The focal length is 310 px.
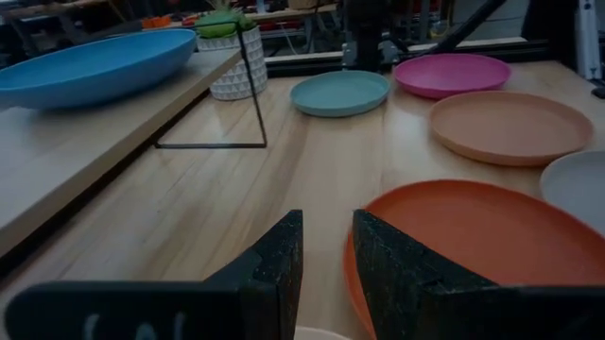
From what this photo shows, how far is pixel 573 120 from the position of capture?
1.296 ft

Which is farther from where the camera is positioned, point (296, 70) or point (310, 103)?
point (296, 70)

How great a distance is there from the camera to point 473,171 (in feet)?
1.164

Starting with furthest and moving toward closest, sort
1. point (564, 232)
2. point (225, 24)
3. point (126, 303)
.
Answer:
point (225, 24) > point (564, 232) > point (126, 303)

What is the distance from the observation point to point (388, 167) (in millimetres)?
383

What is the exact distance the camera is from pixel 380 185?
35.6 cm

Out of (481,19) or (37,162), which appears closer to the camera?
(37,162)

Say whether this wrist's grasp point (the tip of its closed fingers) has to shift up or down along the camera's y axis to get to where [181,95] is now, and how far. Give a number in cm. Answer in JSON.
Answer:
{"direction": "up", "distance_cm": 8.9}

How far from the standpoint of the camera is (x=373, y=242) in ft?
0.271

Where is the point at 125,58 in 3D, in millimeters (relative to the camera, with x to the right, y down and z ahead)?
(-227, -146, 384)

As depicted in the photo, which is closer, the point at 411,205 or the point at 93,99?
the point at 93,99

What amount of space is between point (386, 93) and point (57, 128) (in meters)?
0.454

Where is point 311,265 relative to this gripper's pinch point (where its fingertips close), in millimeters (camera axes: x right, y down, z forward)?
(-4, 64, 166)

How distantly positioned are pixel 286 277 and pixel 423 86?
573 mm

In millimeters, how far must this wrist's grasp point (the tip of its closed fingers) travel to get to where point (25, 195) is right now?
177

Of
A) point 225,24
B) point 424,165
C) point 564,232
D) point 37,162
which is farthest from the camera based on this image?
point 225,24

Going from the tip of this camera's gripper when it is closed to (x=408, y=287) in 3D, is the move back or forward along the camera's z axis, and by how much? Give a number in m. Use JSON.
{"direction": "back", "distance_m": 0.047}

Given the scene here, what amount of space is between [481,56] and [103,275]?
0.693 meters

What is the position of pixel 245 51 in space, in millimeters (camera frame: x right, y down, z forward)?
(-76, -157, 393)

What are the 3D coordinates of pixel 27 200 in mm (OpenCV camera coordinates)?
(-150, 15, 164)

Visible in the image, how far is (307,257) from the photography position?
0.933 feet

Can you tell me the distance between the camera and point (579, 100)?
1.509 feet

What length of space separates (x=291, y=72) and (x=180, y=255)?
544 millimetres

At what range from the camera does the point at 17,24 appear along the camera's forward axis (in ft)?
8.654

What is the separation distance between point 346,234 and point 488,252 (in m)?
0.123

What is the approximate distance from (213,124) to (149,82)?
276mm

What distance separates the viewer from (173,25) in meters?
2.589
